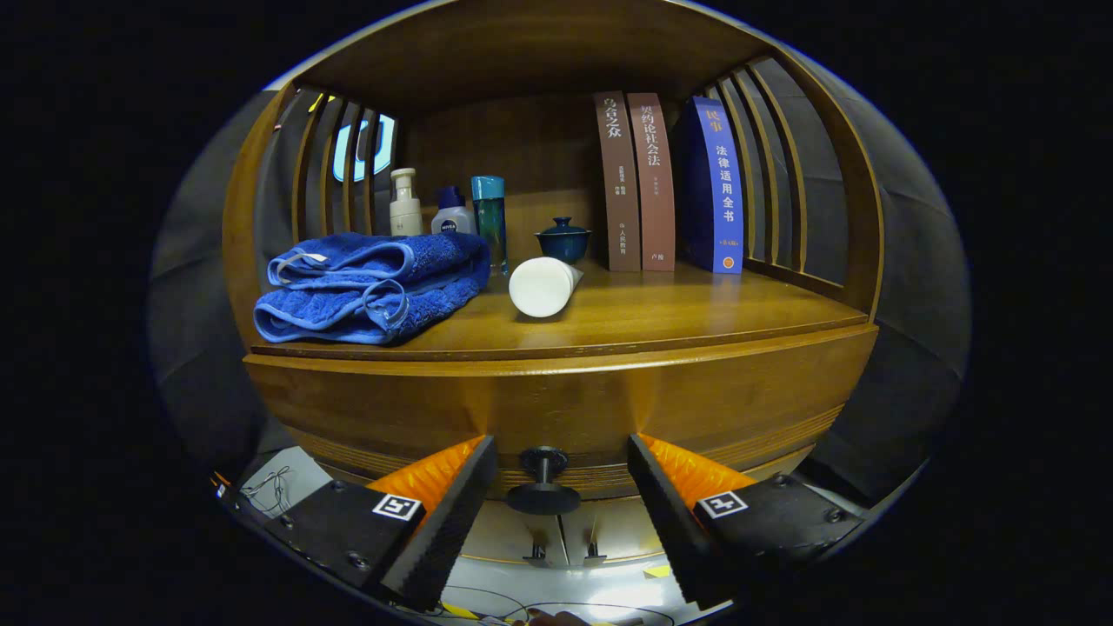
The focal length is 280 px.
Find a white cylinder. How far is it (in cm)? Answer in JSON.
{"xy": [543, 279], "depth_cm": 15.6}
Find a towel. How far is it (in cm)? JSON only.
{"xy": [372, 288], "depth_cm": 12.5}
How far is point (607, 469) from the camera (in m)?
0.14
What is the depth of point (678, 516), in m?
0.06
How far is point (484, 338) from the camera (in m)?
0.15
